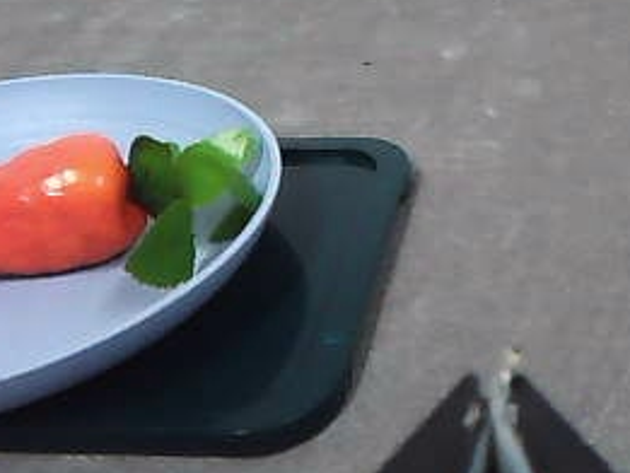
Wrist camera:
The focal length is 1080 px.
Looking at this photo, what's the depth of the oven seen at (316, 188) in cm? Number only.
Not in this picture
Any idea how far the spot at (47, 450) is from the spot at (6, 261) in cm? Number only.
7.0
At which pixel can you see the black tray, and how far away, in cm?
(307, 317), 34.3 cm
